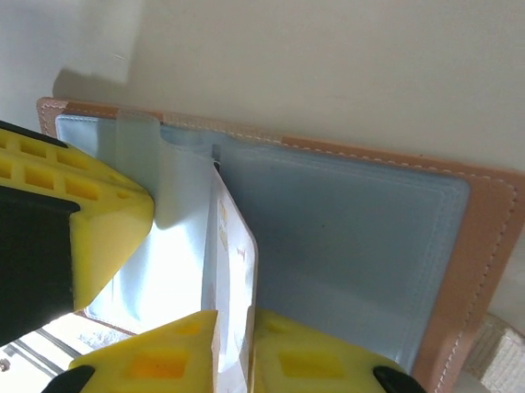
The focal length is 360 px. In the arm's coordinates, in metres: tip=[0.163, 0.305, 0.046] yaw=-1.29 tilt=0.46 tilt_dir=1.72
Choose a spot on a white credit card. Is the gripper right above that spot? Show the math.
White credit card: pixel (232, 255)
Where the gripper would land: (274, 268)
Error right in the image ≈ -0.008 m
Error up in the image ≈ 0.011 m
Image right, in the arm's axes = (cos(yaw), sin(yaw)) = (cos(-1.29), sin(-1.29)) = (0.277, -0.961)
Image up, in the arm's axes = (-sin(yaw), cos(yaw)) = (0.961, 0.277)
Move = error right · image right + error up · image up = -0.008 · (0.277, -0.961) + 0.011 · (0.961, 0.277) = (0.008, 0.011) m
New position = tip + move = (0.163, 0.305) + (0.008, 0.011) = (0.171, 0.316) m
Distance to move = √(0.008² + 0.011²) = 0.014 m
Lined up (within 0.02 m)? 0.014 < 0.02, so yes
